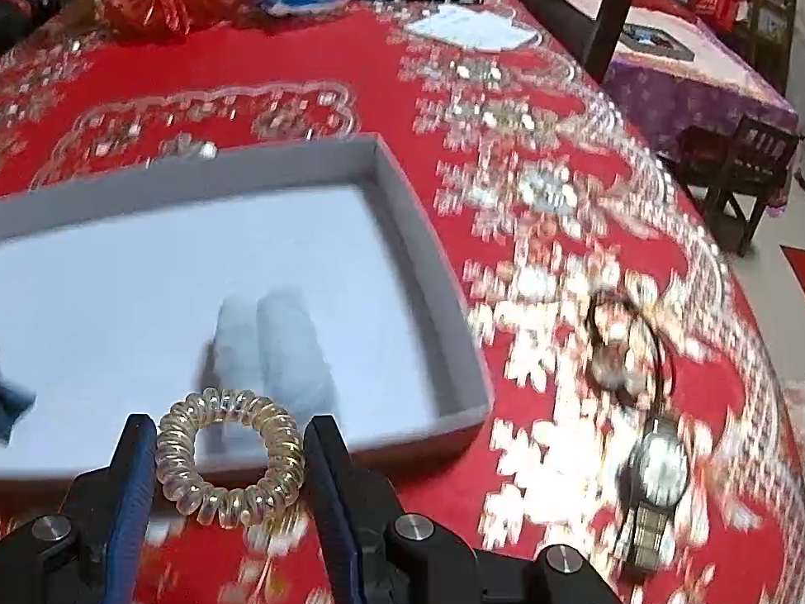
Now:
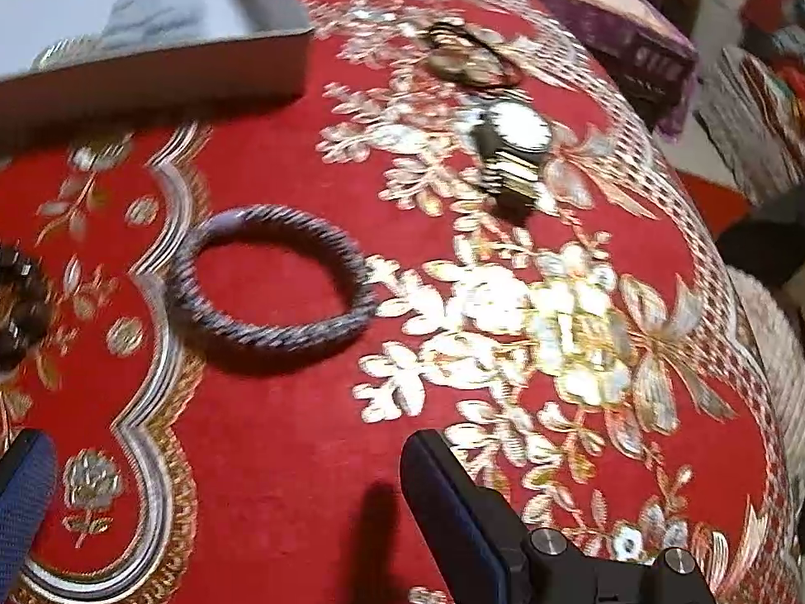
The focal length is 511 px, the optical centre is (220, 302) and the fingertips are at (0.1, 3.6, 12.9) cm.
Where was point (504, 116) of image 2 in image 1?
[652, 463]
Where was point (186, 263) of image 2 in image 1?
out of view
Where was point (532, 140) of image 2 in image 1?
[671, 488]
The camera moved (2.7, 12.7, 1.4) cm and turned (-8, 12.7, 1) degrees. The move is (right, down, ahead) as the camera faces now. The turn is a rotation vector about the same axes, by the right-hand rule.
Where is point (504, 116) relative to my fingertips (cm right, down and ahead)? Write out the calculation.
Same point in image 1: (652, 463)
Lens distortion: too large to triangulate
Depth ≈ 19.3 cm
Right of the camera ≈ 12.8 cm
Down from the camera ≈ -8.3 cm
From the fingertips = (right, down, depth) - fingertips = (12.8, -8.3, 19.3) - (0.1, 3.6, 12.9) = (12.7, -11.9, 6.4) cm
Would closing now pinch that exact spot? no
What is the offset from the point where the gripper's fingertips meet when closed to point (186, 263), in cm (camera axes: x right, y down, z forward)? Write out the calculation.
Same point in image 1: out of view, so can't triangulate
Depth ≈ 15.5 cm
Right of the camera = (x - centre x) * depth / focal length = (186 - 220) * 15.5 / 511 = -1.0 cm
Down from the camera = (y - centre y) * depth / focal length = (263 - 302) * 15.5 / 511 = -1.2 cm
From the fingertips = (right, down, depth) - fingertips = (-1.0, -1.2, 15.5) - (0.1, 3.6, 12.9) = (-1.1, -4.8, 2.6) cm
Would closing now pinch that exact spot? no
